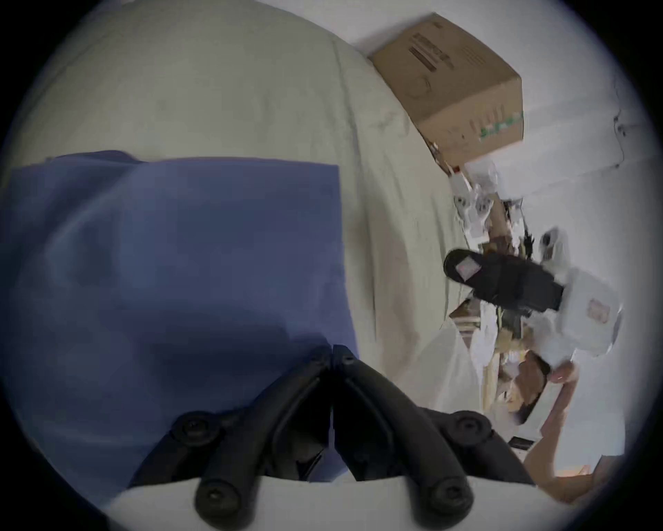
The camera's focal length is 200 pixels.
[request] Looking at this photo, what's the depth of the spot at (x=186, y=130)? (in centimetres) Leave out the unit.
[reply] 9.2
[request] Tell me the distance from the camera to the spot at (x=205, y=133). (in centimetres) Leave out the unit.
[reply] 10.1
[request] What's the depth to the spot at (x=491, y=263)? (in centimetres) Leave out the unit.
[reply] 14.1
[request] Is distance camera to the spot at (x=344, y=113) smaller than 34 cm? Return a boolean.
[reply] True
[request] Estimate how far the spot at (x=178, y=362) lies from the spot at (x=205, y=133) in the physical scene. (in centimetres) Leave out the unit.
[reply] 14.8
